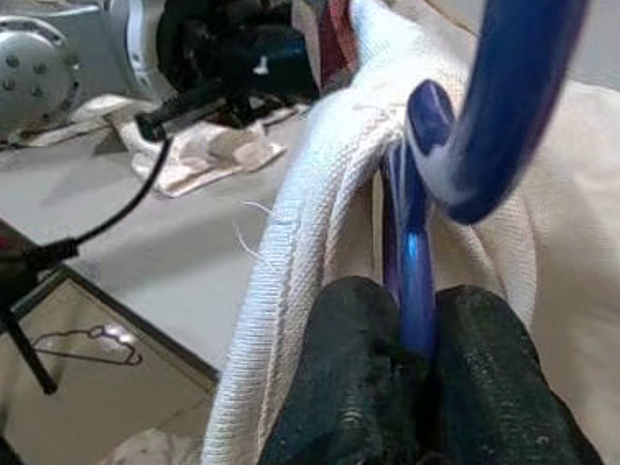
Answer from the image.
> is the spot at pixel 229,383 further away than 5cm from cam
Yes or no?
Yes.
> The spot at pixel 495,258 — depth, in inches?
4.8in.
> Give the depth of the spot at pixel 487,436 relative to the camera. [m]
0.061m.
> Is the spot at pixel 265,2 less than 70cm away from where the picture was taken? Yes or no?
Yes.
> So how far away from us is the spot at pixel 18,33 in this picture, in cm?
33.4cm.
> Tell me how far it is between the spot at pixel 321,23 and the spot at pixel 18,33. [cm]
18.0cm.
